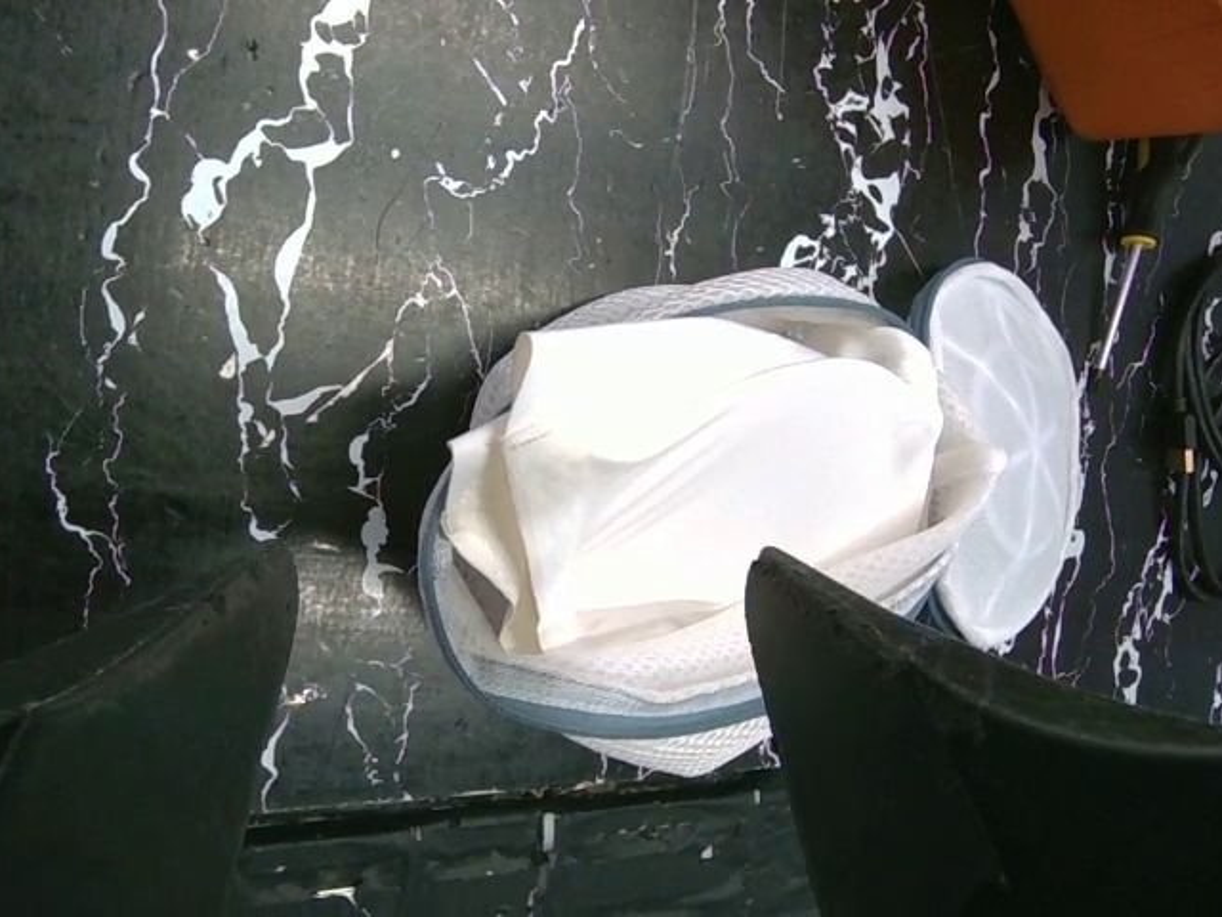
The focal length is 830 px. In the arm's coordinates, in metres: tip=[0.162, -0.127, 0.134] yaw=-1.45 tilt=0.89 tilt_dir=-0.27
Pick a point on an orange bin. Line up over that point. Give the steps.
Orange bin: at (1161, 67)
Spot straight below the gripper: (437, 530)
Offset right in the image ≈ 0.303 m
Offset up in the image ≈ 0.161 m
Image right, in the arm's axes = (cos(yaw), sin(yaw)) = (cos(-1.45), sin(-1.45)) = (0.121, -0.993)
Image up, in the arm's axes = (-sin(yaw), cos(yaw)) = (0.993, 0.121)
Move = offset right × image right + offset up × image up = 0.303 × (0.121, -0.993) + 0.161 × (0.993, 0.121) = (0.197, -0.281) m
Target = tip + move = (0.162, -0.127) + (0.197, -0.281) = (0.359, -0.408) m
Distance to move = √(0.197² + (-0.281)²) = 0.343 m
Already lined up (within 0.02 m)? 0.343 ≥ 0.02, so no
